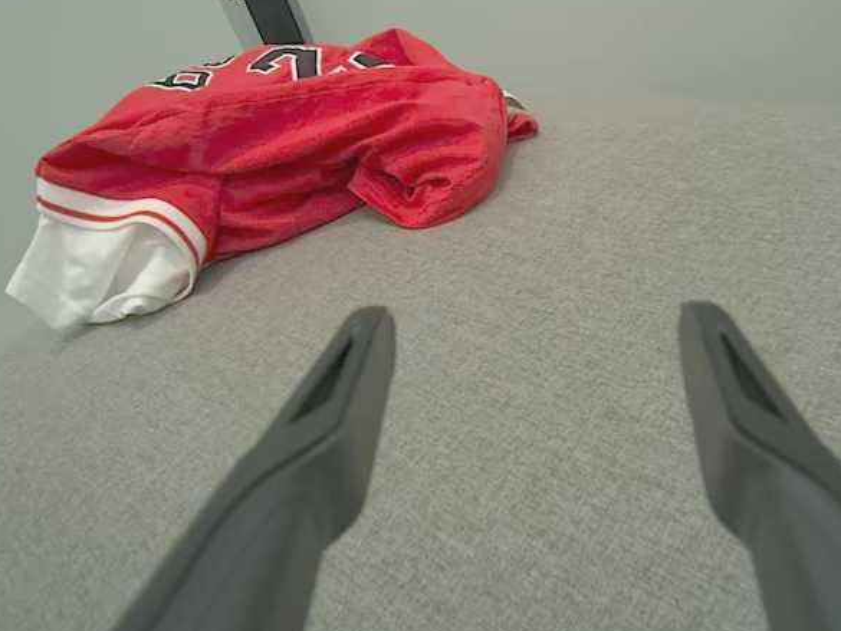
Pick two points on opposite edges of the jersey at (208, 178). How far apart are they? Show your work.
Real size ~ 27.2 cm
Endpoints: (33, 233), (501, 88)
Apparent size = sqrt((501 - 33)**2 + (233 - 88)**2) = 490 px
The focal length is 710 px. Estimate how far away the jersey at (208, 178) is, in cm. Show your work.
Distance from the camera = focal length * real size / apparent size = 710 * 27.2 / 490 = 39.4 cm
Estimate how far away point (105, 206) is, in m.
0.388
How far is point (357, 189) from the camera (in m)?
0.397
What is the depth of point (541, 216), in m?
0.353
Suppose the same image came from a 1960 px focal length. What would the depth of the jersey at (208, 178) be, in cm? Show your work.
Distance from the camera = focal length * real size / apparent size = 1960 * 27.2 / 490 = 108.8 cm
